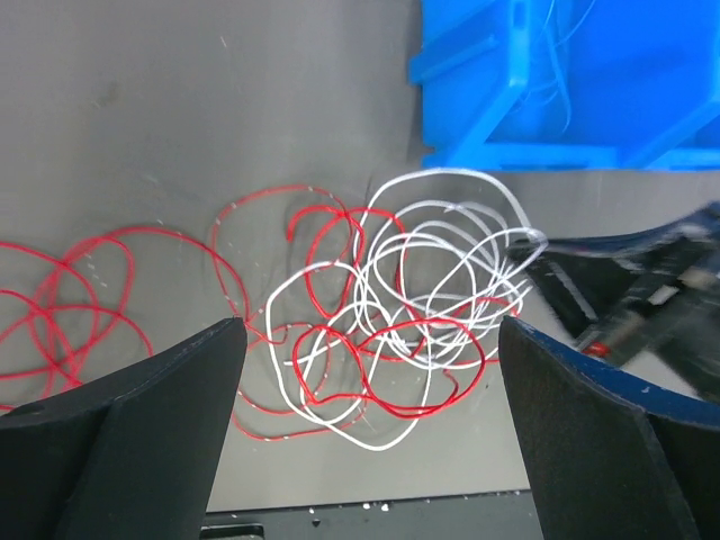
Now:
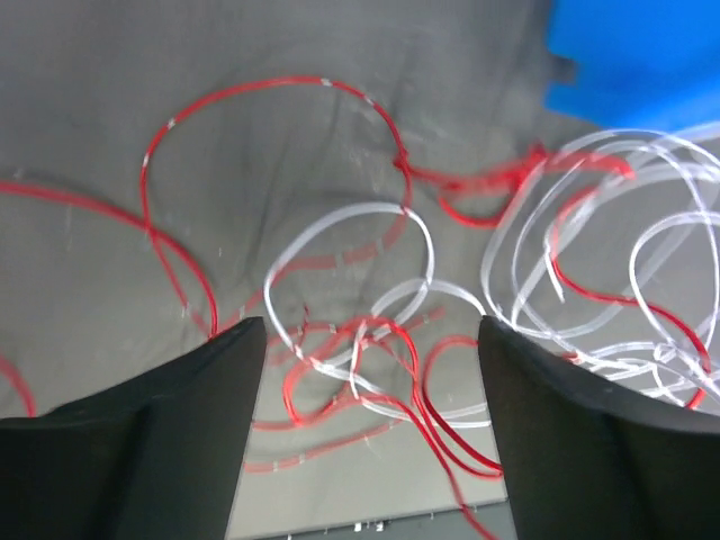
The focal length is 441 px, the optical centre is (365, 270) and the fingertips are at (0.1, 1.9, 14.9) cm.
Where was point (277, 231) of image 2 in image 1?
[283, 269]
